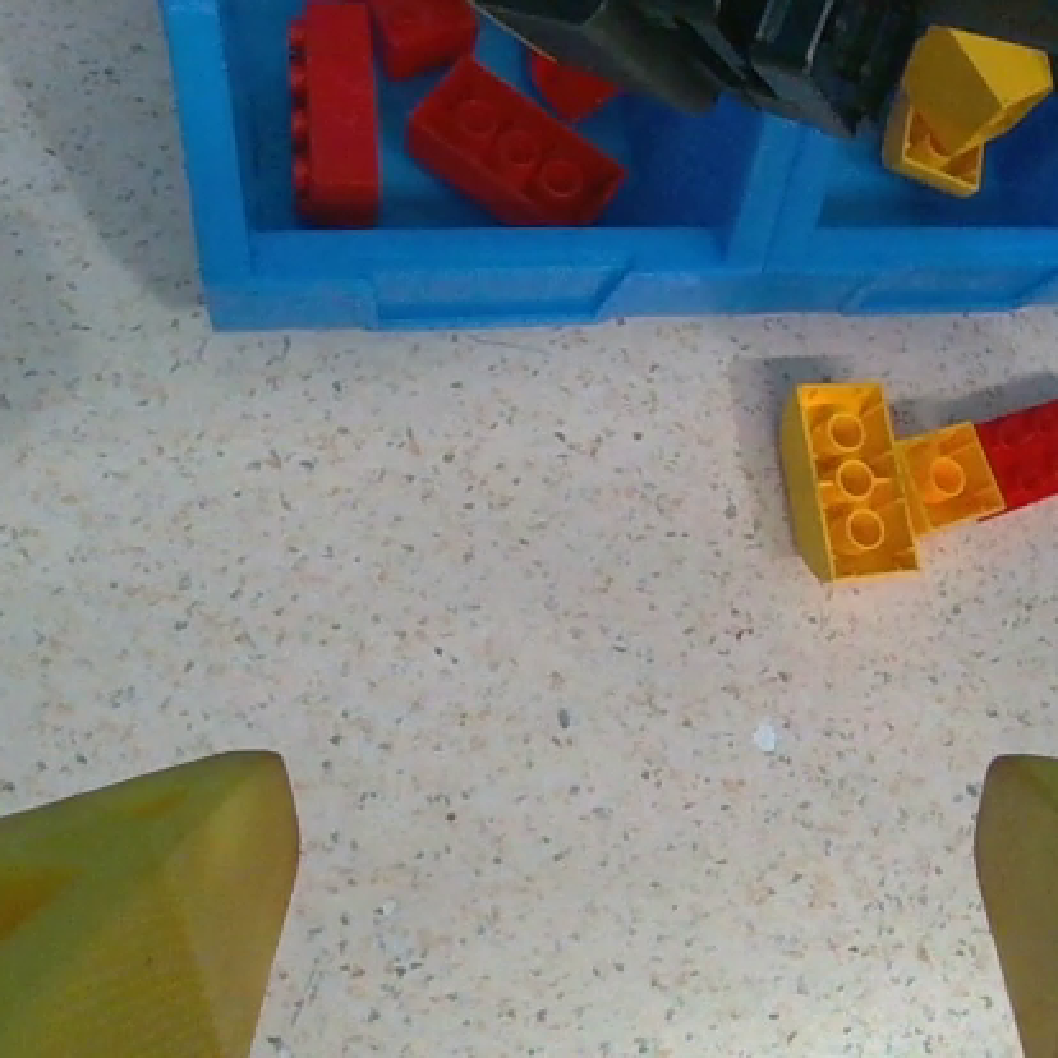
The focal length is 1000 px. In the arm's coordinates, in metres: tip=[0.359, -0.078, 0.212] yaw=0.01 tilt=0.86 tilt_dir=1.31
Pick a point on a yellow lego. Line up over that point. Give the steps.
Yellow lego: pixel (964, 100)
Spot straight below the gripper: (417, 801)
Error right in the image: about 0.161 m
Error up in the image: about 0.228 m
Image right, in the arm's axes = (cos(yaw), sin(yaw)) = (cos(0.01), sin(0.01)) = (1.000, 0.010)
Image up, in the arm's axes = (-sin(yaw), cos(yaw)) = (-0.010, 1.000)
Move = error right * image right + error up * image up = 0.161 * (1.000, 0.010) + 0.228 * (-0.010, 1.000) = (0.159, 0.230) m
Target = tip + move = (0.359, -0.078) + (0.159, 0.230) = (0.518, 0.152) m
Length of the move = sqrt(0.159^2 + 0.230^2) = 0.280 m
Lined up before moving (within 0.02 m)? 0.280 >= 0.02, so no
